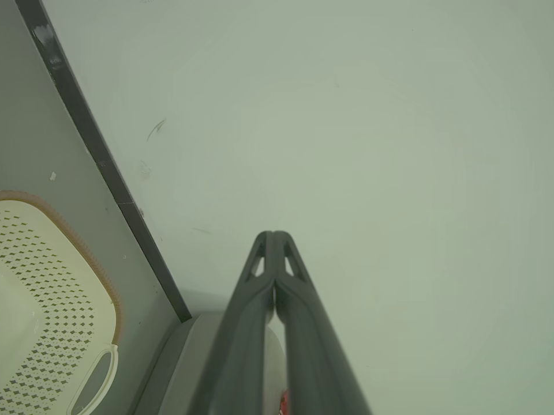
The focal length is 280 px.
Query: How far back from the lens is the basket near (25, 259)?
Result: Approximately 0.394 m.
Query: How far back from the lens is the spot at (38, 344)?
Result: Approximately 0.419 m.
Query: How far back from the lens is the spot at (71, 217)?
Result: Approximately 0.553 m.
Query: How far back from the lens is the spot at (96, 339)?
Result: Approximately 0.423 m.
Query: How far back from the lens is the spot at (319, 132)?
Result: Approximately 0.519 m.
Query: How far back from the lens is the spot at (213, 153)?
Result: Approximately 0.568 m.
